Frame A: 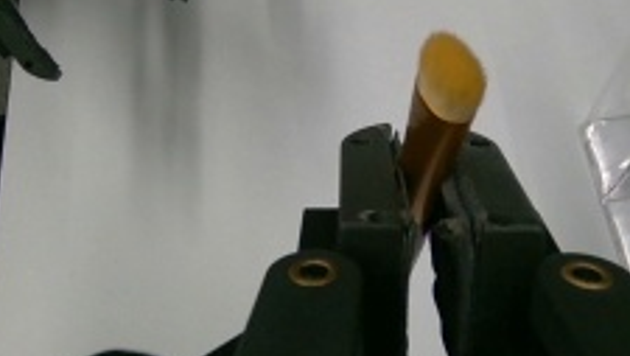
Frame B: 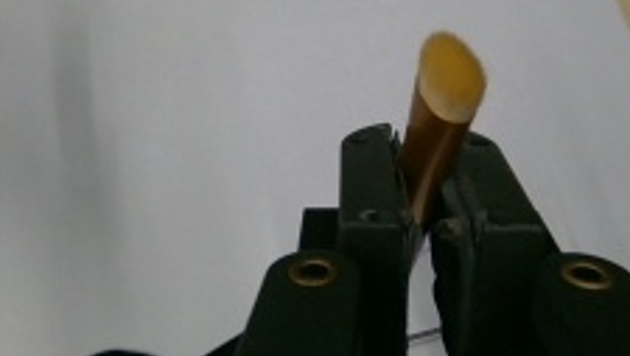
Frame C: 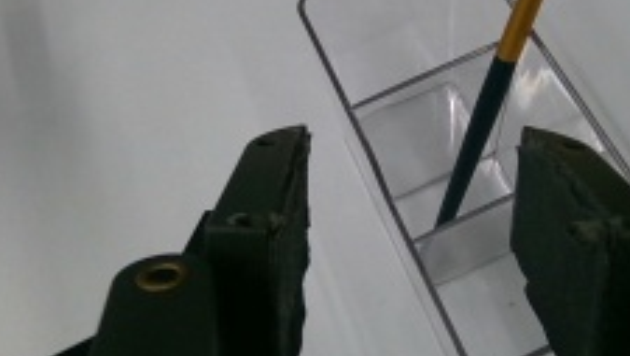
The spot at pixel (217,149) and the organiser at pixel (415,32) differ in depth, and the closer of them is the organiser at pixel (415,32).
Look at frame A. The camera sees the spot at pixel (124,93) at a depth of 14.1 in.
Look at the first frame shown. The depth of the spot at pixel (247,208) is 12.7 in.
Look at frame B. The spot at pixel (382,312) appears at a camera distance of 3.2 in.
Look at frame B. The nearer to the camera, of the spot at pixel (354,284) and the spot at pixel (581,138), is the spot at pixel (354,284).
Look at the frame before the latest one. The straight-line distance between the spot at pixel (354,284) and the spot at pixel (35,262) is 12.4 in.
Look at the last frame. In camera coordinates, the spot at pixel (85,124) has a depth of 12.6 in.
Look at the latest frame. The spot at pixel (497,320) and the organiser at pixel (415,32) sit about 4.7 in from each other.
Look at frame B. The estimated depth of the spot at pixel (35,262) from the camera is 13.5 in.
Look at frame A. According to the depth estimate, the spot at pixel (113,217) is 13.1 in from the camera.
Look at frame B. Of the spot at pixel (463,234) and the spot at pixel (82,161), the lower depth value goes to the spot at pixel (463,234).
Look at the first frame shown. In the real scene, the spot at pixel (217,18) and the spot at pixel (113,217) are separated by 5.2 in, point to point.
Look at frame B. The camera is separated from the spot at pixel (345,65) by 13.9 in.
